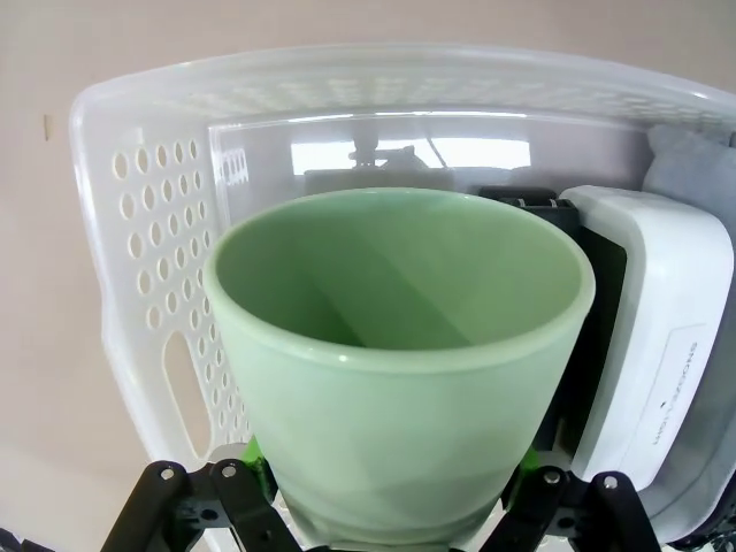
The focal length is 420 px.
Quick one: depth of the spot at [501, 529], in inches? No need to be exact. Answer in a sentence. Looking through the camera, the spot at [501, 529] is about 3 in away.
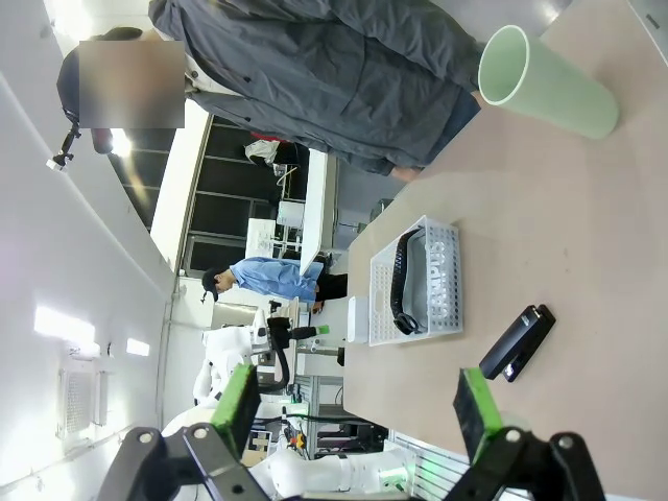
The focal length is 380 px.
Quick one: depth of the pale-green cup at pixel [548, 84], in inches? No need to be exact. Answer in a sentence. Looking through the camera, the pale-green cup at pixel [548, 84] is about 11 in away.
